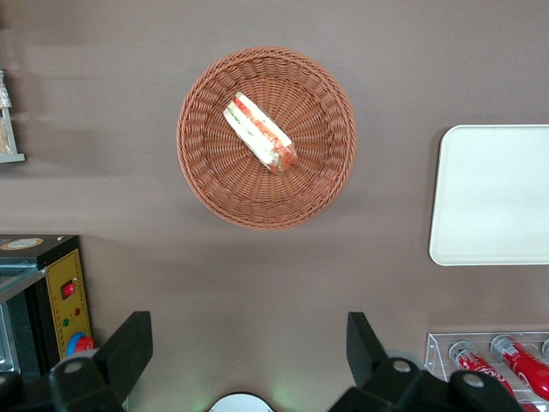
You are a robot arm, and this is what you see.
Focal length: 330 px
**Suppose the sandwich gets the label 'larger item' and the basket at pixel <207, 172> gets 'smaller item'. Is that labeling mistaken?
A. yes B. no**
A

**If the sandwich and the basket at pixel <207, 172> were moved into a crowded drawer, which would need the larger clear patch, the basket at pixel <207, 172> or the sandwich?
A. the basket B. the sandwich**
A

